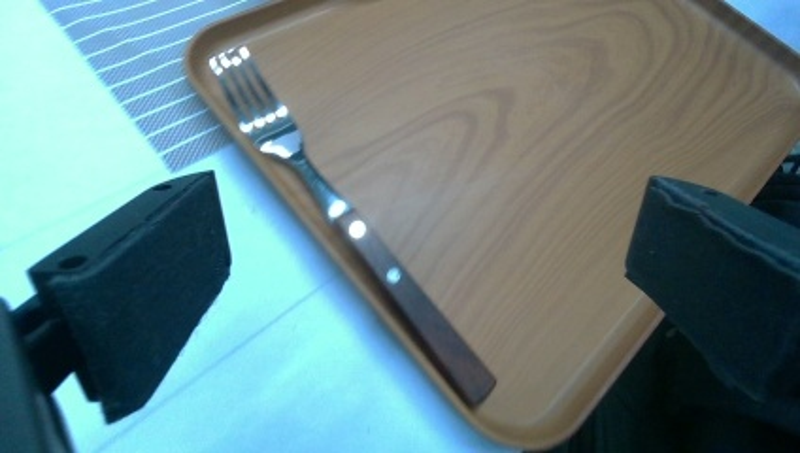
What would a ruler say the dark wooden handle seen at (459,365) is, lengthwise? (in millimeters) 101 mm.
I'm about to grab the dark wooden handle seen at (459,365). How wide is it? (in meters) 0.014 m.
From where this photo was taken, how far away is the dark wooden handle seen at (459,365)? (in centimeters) 17.2 cm.
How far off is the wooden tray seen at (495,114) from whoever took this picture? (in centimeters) 24.0 cm.
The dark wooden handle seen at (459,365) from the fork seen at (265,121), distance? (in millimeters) 151 mm.
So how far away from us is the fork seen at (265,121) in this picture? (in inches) 8.2 in.
